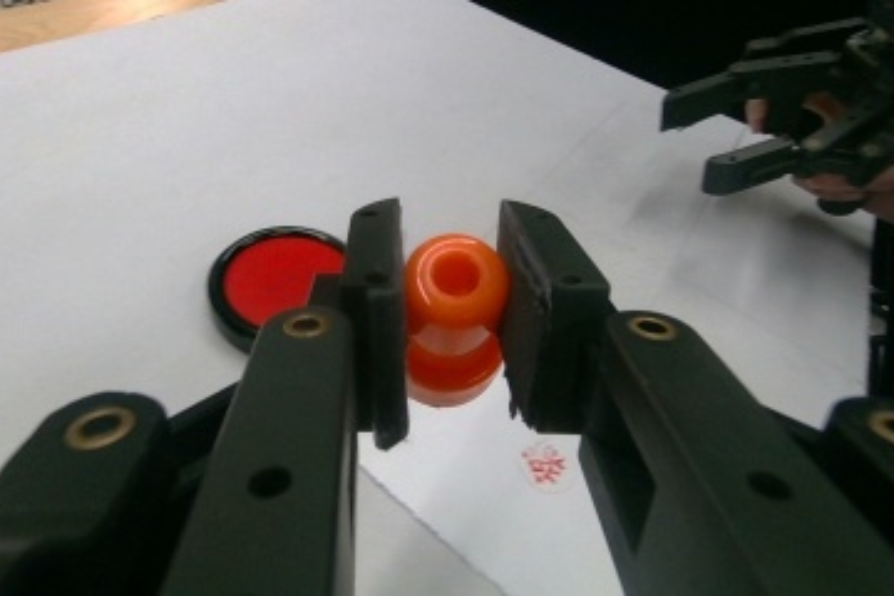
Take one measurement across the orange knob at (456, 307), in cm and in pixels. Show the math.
Physical span ≈ 3.3 cm
Opposite edges: (456, 234), (456, 403)
Apparent span = 403 − 234 = 169 px
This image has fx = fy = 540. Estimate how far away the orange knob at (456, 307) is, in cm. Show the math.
Depth = focal length × physical span / apparent span = 540 × 3.3 / 169 = 10.5 cm
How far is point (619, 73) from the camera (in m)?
0.480
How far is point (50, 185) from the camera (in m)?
0.254
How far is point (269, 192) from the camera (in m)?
0.281
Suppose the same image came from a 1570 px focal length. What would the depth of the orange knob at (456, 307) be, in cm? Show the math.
Depth = focal length × physical span / apparent span = 1570 × 3.3 / 169 = 30.7 cm
